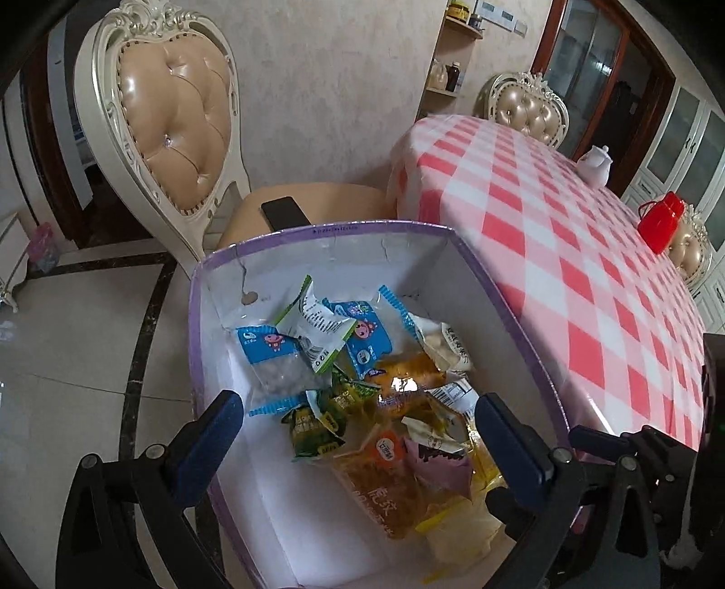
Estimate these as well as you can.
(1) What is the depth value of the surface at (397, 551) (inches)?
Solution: 7.3 in
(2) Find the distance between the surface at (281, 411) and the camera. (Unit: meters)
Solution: 0.235 m
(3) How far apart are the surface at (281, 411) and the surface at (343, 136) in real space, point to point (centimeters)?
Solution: 104.8 cm
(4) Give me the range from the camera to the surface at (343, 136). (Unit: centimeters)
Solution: 93.4 cm
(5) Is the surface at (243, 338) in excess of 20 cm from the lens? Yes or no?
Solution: yes
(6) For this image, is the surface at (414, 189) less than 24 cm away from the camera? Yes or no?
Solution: no
